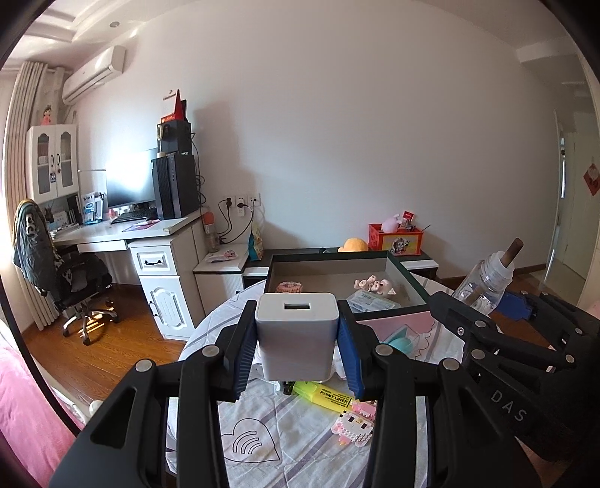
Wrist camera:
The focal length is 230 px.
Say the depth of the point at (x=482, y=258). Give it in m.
Roughly 1.602 m.

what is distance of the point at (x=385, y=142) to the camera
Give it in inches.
Roughly 53.2 in.

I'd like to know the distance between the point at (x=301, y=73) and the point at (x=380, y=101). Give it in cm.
Roughly 56.3 cm.

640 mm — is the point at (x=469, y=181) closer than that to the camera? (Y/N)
N.

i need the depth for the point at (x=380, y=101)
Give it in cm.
Roughly 125.9 cm.

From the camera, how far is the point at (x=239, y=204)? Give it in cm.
Roughly 149.5 cm.

